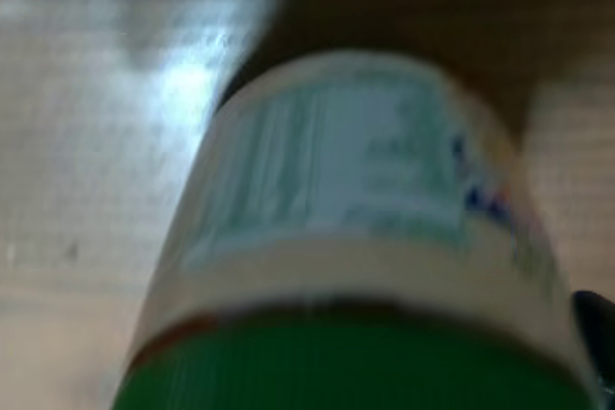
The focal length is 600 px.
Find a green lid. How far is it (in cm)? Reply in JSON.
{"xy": [290, 388], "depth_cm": 5.7}
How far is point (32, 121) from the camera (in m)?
0.134
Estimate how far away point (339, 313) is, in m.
0.061
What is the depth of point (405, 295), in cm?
6.2
